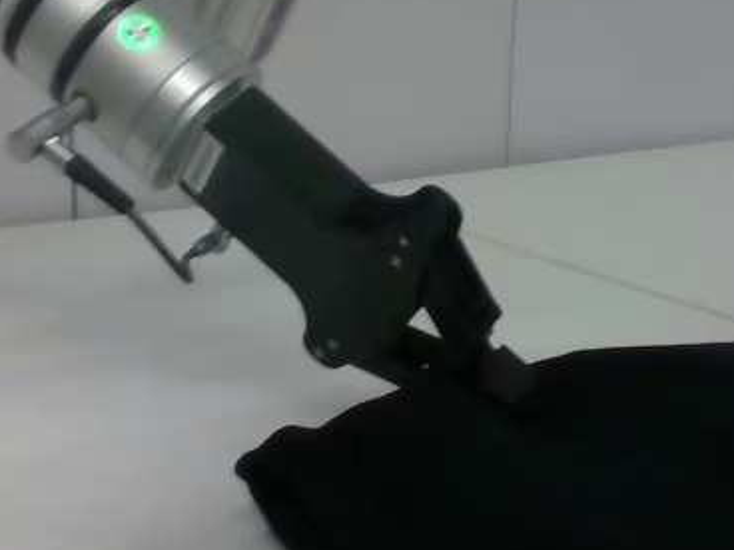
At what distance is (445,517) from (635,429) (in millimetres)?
91

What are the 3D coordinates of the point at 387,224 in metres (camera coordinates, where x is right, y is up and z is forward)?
(0.007, 0.017, 0.397)

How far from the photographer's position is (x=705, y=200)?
898 mm

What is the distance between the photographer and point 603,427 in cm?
43.7

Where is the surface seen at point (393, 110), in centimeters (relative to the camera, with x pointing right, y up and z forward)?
(2.1, 12.9, 94.4)

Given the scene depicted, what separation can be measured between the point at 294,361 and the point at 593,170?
1.734 feet

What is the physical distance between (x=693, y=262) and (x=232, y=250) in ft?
0.91

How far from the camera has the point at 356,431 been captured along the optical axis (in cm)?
43.5

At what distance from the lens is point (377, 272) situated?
0.40 m

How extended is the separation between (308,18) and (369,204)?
19.91 inches

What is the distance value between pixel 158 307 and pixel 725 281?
1.025 feet

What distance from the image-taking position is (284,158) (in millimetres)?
410

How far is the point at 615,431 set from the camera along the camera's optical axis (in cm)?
43.6

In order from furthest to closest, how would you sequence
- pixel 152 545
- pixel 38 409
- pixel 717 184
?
1. pixel 717 184
2. pixel 38 409
3. pixel 152 545

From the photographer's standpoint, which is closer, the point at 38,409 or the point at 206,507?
the point at 206,507

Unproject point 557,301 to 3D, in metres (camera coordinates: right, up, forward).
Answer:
(0.101, -0.014, 0.638)

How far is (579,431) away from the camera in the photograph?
1.420 feet

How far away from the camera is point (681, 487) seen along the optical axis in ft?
1.32

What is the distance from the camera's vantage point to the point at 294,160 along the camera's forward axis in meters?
0.41

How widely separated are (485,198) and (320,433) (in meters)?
0.47

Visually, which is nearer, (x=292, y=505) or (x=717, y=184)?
(x=292, y=505)

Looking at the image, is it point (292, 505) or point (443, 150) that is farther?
point (443, 150)

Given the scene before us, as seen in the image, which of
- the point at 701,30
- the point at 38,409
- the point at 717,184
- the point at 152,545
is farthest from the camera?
the point at 701,30
